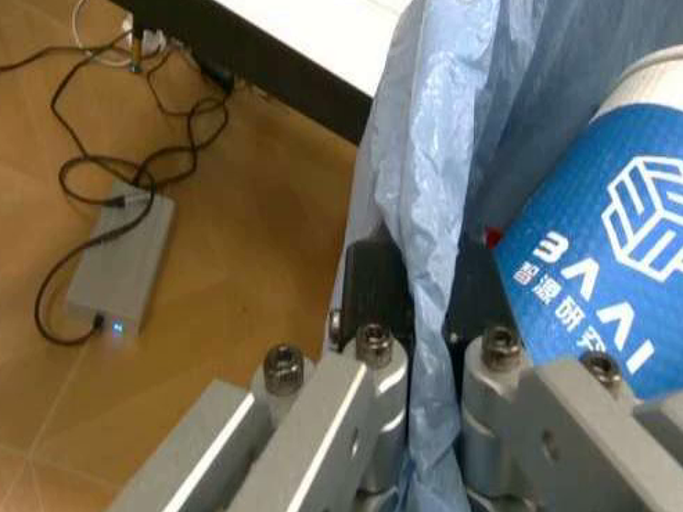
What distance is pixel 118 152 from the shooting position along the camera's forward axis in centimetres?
112.7

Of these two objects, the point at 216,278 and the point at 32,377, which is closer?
the point at 32,377

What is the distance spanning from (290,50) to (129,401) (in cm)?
77.3

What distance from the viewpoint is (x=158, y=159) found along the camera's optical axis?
115.8cm

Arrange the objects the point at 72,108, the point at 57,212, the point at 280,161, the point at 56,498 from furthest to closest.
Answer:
1. the point at 280,161
2. the point at 72,108
3. the point at 57,212
4. the point at 56,498

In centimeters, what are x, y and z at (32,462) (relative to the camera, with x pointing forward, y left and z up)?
(79.6, 51.2, -25.7)

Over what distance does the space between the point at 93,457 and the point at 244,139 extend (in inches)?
28.15

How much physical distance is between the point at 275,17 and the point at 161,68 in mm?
1168

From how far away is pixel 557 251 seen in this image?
0.121 m

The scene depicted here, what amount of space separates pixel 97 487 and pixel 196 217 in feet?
1.596

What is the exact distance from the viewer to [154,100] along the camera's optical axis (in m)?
1.240

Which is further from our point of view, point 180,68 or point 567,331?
point 180,68

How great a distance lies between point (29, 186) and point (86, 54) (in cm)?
36.2

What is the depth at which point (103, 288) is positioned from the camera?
0.924m

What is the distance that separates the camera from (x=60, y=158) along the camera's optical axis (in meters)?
1.062

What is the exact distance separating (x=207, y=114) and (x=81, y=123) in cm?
30.7

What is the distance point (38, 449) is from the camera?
806 millimetres

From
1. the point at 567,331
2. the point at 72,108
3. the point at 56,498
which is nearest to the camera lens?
the point at 567,331

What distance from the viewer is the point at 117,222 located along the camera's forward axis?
997 millimetres

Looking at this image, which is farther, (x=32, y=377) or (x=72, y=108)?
(x=72, y=108)

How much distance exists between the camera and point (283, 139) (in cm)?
135.6

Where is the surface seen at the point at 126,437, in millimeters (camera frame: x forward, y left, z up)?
(861, 390, -249)

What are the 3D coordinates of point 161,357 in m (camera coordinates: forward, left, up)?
(0.947, 0.362, -0.154)
